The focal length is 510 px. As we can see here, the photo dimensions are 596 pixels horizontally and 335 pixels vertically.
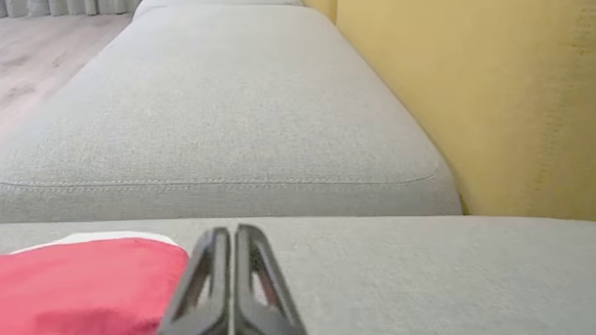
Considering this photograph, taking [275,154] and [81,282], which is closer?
[81,282]

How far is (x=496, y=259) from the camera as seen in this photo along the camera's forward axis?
366 mm

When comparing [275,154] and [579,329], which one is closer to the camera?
[579,329]

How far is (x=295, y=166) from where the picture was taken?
0.561 meters

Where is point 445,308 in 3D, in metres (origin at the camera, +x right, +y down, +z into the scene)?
(0.085, 0.083, 0.305)

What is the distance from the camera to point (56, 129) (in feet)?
1.949

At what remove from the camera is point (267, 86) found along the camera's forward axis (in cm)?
72.6

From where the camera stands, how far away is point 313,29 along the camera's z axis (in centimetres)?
115.8

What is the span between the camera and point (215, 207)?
1.765ft

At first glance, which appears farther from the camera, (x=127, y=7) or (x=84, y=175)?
(x=127, y=7)

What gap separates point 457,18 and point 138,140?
1.376 ft

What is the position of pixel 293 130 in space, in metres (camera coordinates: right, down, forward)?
(-0.007, -0.043, 0.611)

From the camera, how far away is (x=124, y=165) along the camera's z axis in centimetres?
54.2

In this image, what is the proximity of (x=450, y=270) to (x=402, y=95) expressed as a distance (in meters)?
0.527

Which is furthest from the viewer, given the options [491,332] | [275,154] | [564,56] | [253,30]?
[253,30]

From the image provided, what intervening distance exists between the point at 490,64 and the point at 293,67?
0.329m

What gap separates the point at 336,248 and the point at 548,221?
200 millimetres

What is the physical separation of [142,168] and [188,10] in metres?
0.850

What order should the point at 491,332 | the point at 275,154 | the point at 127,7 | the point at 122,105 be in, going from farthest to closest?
1. the point at 127,7
2. the point at 122,105
3. the point at 275,154
4. the point at 491,332

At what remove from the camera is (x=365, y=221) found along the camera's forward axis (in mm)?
416

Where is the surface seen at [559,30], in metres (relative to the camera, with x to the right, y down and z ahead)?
(0.232, -0.122, 0.495)

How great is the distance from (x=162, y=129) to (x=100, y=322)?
414 millimetres

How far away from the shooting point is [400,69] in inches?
33.99
